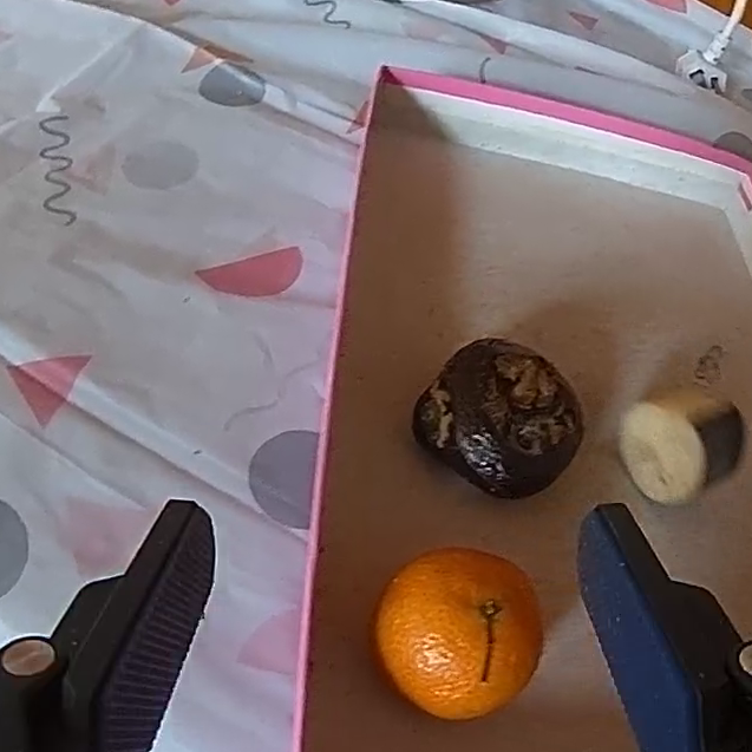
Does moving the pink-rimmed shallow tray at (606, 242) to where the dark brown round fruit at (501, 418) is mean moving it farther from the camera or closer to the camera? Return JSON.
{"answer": "closer"}
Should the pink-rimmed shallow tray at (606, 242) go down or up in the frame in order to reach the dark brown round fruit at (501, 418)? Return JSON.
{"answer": "down"}
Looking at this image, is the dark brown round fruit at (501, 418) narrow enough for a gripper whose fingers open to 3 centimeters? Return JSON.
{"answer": false}
